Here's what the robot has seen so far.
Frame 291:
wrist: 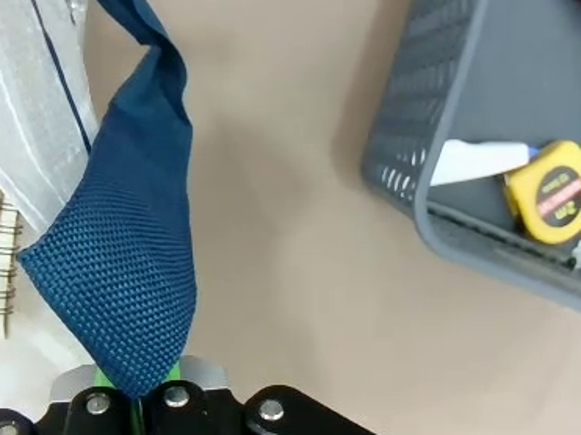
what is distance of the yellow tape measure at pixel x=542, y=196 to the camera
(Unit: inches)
The yellow tape measure at pixel x=542, y=196 sits about 13.1 in away.
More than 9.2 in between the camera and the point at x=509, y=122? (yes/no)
Yes.
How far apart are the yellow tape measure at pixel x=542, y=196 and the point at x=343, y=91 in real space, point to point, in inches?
Best guess: 5.5 in.
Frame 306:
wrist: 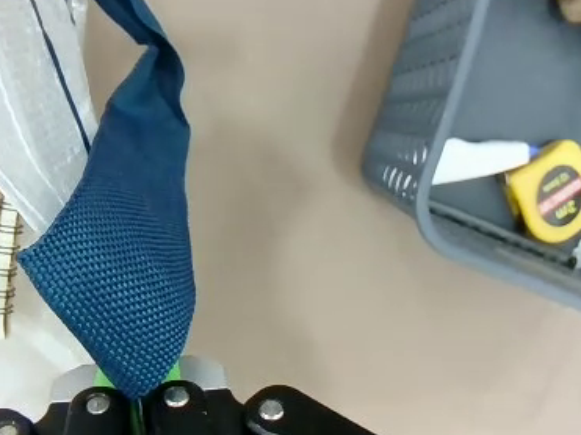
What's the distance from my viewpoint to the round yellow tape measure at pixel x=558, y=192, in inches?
It's 13.1 in away.
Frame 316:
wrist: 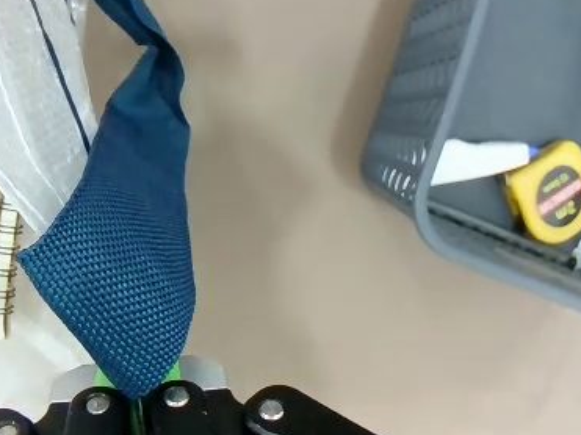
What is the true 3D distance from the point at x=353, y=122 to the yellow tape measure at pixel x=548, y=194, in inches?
Just about 5.2 in.
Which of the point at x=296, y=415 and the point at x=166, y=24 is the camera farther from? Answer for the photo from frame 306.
It's the point at x=166, y=24.
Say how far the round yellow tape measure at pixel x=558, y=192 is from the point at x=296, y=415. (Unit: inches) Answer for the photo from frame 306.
roughly 11.3 in
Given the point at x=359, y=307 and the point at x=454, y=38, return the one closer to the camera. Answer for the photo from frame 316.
That's the point at x=454, y=38.
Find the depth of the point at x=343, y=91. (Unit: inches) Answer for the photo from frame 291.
The camera is 13.2 in from the point at x=343, y=91.
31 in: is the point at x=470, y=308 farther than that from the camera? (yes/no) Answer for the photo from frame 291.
No.
